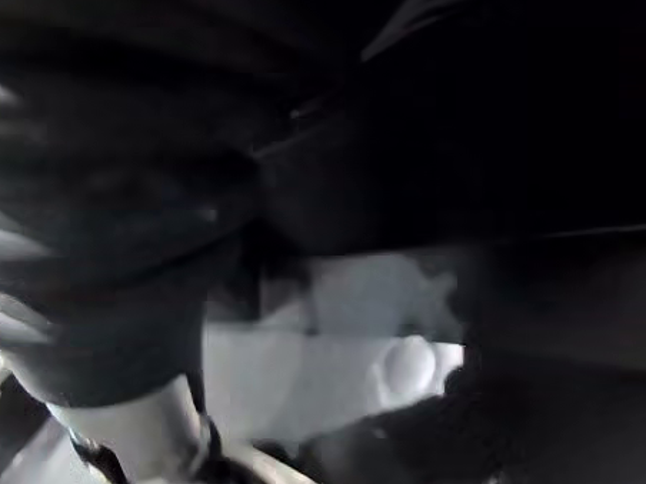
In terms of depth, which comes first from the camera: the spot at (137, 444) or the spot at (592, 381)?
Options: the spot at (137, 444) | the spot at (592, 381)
the spot at (592, 381)
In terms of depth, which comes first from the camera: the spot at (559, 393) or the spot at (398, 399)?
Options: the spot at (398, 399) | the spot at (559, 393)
the spot at (559, 393)
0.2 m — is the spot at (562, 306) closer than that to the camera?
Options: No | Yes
Yes
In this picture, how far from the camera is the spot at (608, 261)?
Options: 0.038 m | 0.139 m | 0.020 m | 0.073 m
0.073 m
